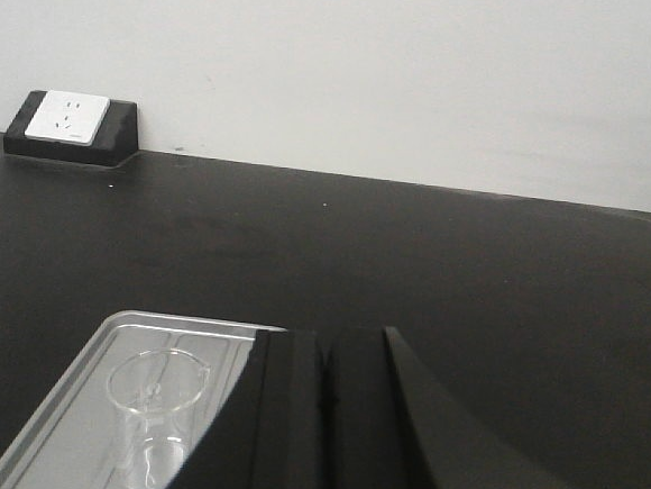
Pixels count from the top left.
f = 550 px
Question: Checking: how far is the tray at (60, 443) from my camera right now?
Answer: about 31.6 centimeters

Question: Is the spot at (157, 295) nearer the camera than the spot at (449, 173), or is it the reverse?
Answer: the spot at (157, 295)

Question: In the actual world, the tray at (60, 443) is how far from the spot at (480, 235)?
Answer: about 49.3 centimeters

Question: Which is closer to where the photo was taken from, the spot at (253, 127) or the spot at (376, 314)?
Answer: the spot at (376, 314)

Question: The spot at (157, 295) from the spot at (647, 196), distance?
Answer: about 69.6 centimeters

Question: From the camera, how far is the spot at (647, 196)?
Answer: about 80.1 centimeters

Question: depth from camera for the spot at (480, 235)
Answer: about 66.0 centimeters

